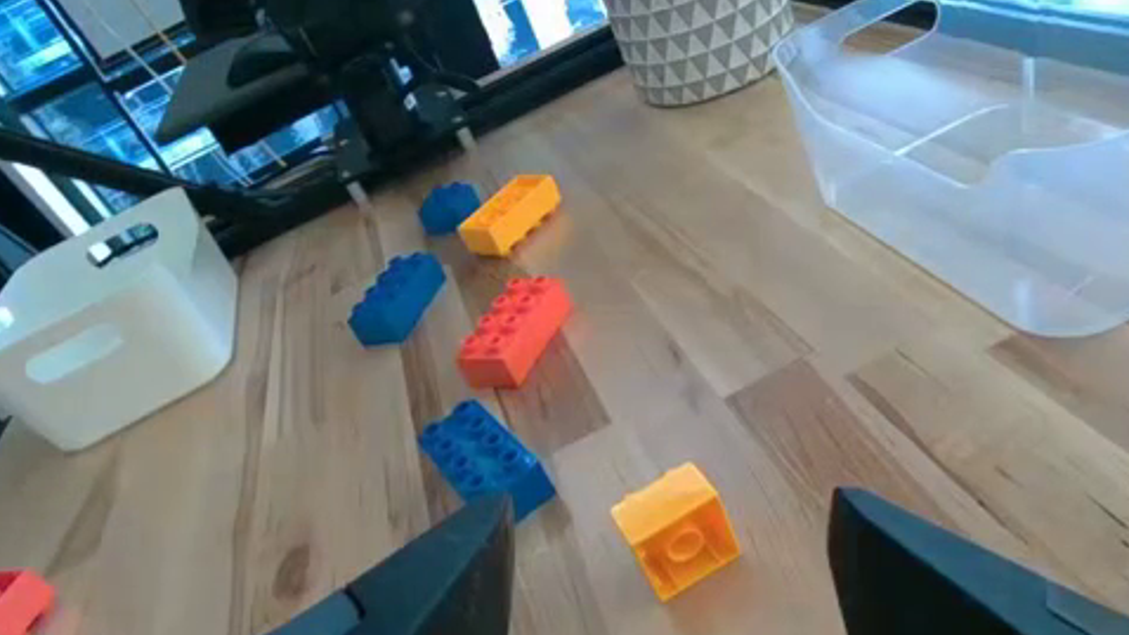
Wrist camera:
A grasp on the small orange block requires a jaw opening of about 3 centimeters.
